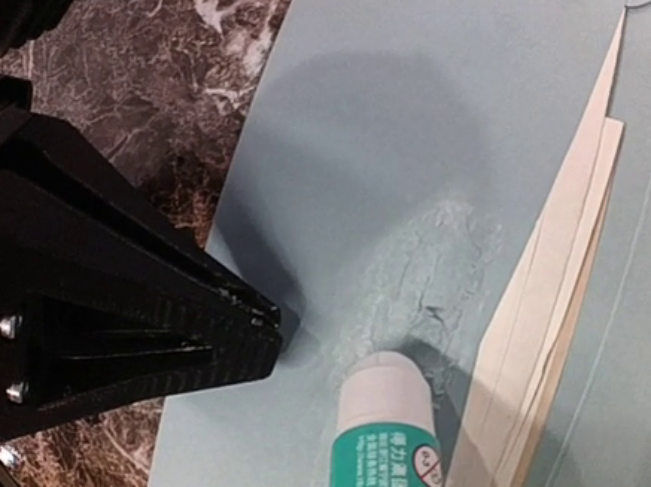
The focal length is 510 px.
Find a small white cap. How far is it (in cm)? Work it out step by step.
Pixel: (386, 389)
Opposite edges: (342, 392), (430, 393)
Size in the image = sqrt((430 - 342)^2 + (393 - 392)^2) = 88 px
Physical size: about 1.9 cm
Distance from the camera = focal length * physical size / size in the image = 510 * 1.9 / 88 = 11.0 cm
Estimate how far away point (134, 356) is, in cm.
11.3
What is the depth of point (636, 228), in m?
0.109
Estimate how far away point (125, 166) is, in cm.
15.2
